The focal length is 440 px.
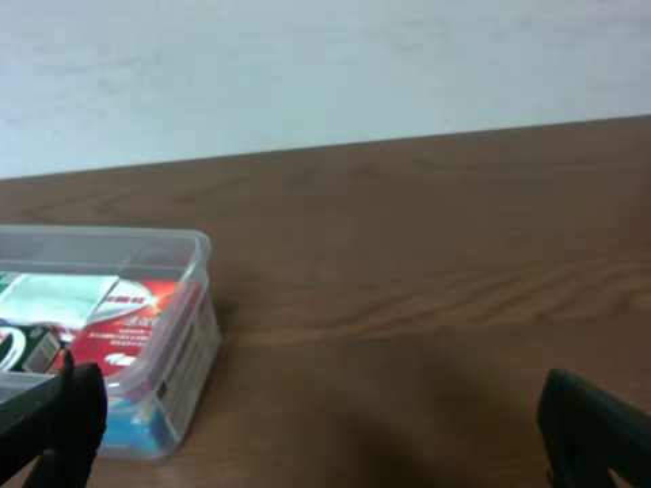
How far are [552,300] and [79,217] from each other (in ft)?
1.696

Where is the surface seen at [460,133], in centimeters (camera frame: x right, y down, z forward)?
(18.8, -15.5, 61.5)

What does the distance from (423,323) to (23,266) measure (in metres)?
0.329

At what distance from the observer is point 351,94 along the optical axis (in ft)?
1.880

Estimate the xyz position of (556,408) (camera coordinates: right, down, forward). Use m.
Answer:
(0.047, 0.034, 0.090)

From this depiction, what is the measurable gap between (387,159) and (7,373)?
0.462 metres

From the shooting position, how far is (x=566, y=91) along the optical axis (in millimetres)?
586

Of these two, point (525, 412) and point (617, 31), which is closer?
point (525, 412)

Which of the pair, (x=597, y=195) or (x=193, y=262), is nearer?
(x=193, y=262)

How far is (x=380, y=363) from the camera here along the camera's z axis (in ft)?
1.084

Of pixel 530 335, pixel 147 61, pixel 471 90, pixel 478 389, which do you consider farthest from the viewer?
pixel 471 90

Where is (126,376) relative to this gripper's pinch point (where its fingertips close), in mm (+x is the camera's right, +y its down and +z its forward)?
(-99, 32, 125)

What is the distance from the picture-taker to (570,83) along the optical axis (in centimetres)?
58.0

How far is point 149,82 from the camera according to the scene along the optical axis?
0.549 metres

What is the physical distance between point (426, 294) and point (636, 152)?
0.368m

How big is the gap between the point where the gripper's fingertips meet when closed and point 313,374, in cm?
24.1

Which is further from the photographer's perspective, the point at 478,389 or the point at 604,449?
the point at 478,389

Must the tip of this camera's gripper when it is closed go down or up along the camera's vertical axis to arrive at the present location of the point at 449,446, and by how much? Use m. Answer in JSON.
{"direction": "down", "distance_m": 0.094}

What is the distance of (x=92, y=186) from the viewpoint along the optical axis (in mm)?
583

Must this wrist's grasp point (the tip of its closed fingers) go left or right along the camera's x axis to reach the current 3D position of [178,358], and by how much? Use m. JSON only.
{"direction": "left", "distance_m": 0.091}

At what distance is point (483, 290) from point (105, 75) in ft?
1.665

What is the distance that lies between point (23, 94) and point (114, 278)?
1.228 ft

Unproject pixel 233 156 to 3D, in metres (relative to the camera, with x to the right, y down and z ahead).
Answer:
(-0.129, -0.123, 0.617)

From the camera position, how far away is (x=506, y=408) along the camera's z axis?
29.4 centimetres

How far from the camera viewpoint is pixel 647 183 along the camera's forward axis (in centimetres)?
48.4

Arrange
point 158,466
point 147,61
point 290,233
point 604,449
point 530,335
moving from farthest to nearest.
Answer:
1. point 147,61
2. point 290,233
3. point 530,335
4. point 158,466
5. point 604,449

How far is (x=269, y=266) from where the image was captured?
42.8 cm
